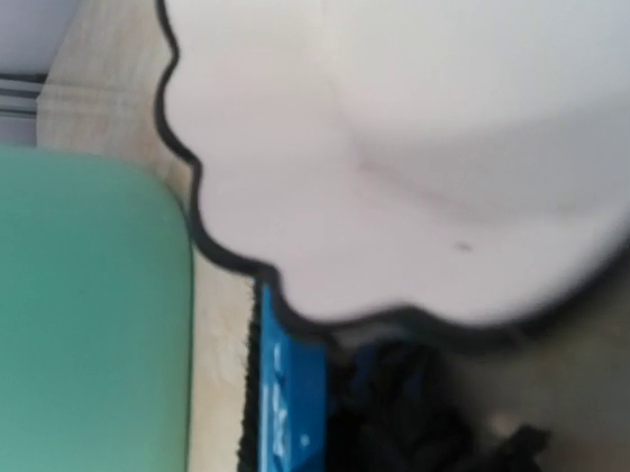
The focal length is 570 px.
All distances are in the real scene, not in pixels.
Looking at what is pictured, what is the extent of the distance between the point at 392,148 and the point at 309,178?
1.9cm

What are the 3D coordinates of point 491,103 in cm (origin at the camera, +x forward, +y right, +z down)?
(10.1, 3.2, -2.4)

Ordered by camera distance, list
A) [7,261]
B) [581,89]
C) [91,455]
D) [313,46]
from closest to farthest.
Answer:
[581,89]
[313,46]
[7,261]
[91,455]

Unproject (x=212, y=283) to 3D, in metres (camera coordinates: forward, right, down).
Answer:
(0.206, -0.037, 0.017)

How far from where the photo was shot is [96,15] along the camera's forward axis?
0.352m

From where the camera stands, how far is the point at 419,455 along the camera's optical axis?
0.343 ft

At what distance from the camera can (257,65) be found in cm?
13.2

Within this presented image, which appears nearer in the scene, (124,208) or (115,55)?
(124,208)

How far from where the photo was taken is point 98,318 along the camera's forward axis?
7.48 inches

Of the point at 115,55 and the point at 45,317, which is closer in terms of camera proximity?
the point at 45,317

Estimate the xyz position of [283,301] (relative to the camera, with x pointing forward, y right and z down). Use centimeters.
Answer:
(8.8, -0.5, 1.0)

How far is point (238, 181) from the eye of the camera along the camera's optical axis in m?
0.115

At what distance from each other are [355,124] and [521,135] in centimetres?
4.2

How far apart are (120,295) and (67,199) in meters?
0.038

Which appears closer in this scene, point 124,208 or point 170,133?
point 170,133

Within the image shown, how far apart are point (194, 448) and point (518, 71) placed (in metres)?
0.188

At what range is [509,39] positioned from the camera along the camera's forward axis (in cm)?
9.7

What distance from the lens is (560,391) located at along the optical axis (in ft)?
0.320

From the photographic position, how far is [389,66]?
0.123 m

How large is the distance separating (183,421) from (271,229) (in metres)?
0.144

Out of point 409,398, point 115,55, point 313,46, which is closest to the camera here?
point 409,398

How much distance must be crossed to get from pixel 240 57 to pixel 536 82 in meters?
0.070

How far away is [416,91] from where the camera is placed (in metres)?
0.117
